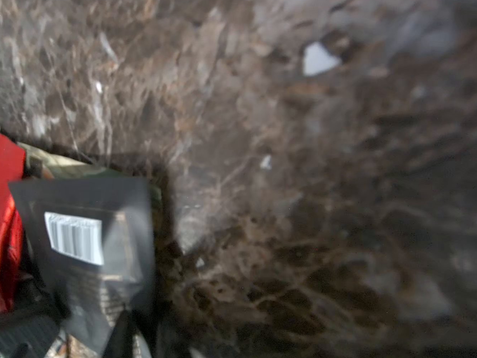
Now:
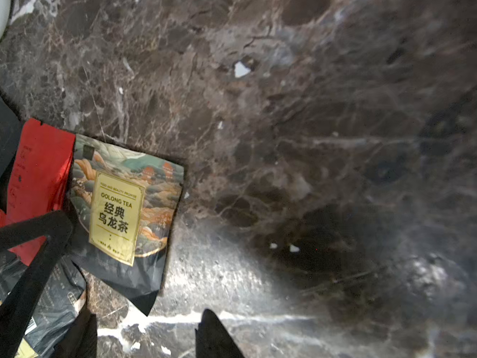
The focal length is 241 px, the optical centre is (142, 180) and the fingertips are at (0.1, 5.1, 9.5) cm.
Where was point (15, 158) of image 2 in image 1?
out of view
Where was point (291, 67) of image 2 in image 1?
[448, 56]
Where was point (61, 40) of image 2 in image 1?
[13, 4]
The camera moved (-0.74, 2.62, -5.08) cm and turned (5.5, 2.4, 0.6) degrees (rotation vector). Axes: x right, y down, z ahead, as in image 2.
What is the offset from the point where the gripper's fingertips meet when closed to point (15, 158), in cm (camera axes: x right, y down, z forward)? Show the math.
Same point in image 1: out of view, so can't triangulate
Estimated depth ≈ 18.4 cm
Right of the camera ≈ -9.7 cm
Down from the camera ≈ -1.5 cm
From the fingertips = (right, down, depth) - fingertips = (-9.7, -1.5, 18.4) - (0.1, 5.1, 9.5) = (-9.8, -6.6, 8.9) cm
Would closing now pinch that exact spot? no
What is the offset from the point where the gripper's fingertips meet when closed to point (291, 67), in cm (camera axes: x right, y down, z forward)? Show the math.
Same point in image 1: (448, 56)
Lens distortion: small
With the camera's turn undone = (448, 56) rotated by (-5.5, -2.4, -0.6) degrees = (410, 86)
Parallax in x = 410 - 291 = 119 px
Pixels from centre = 410 - 142 = 268 px
Depth = (focal length * move right - pixels from centre * move ahead) / parallax = (241 * (-0.74) - 268 * (-5.08)) / 119 = (-178.34 - (-1361.44)) / 119 = 1183.1 / 119 = 9.9 cm
Right of the camera ≈ 6.2 cm
Down from the camera ≈ -4.4 cm
From the fingertips = (right, down, depth) - fingertips = (6.2, -4.4, 9.9) - (0.1, 5.1, 9.5) = (6.1, -9.5, 0.4) cm
Would closing now pinch that exact spot? no
